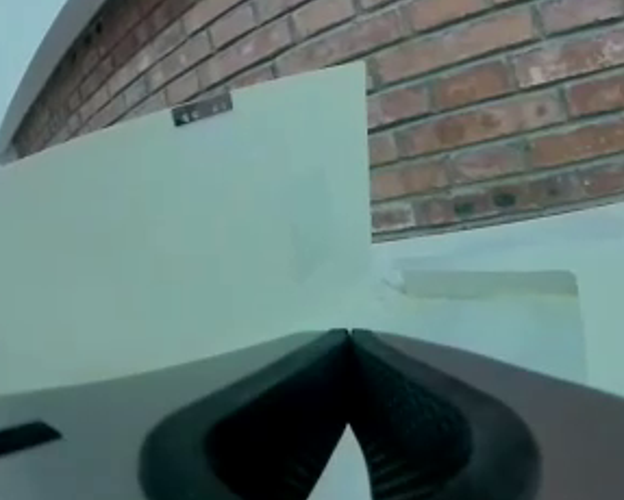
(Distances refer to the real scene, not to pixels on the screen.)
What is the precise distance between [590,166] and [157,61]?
0.851 metres

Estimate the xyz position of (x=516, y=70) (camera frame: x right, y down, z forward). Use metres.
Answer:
(0.268, -0.227, 0.336)

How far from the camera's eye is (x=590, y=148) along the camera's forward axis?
33.5 cm

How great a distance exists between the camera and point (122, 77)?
0.716m

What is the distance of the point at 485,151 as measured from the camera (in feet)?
1.343

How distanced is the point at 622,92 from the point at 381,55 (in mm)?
345

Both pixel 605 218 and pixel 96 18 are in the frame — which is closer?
pixel 605 218

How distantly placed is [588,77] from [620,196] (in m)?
0.178

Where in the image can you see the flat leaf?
(496, 298)

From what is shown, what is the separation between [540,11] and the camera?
283mm

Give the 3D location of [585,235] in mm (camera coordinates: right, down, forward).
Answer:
(330, -1, 324)

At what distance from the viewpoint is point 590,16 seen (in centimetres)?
25.4

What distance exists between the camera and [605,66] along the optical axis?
27.5 cm

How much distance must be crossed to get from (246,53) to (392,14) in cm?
27.5

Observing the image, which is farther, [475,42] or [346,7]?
[346,7]

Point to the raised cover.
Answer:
[161, 242]

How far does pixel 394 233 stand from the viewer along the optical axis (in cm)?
54.5

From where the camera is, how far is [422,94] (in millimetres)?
414

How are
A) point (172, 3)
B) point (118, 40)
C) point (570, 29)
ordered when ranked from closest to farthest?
point (570, 29) < point (172, 3) < point (118, 40)
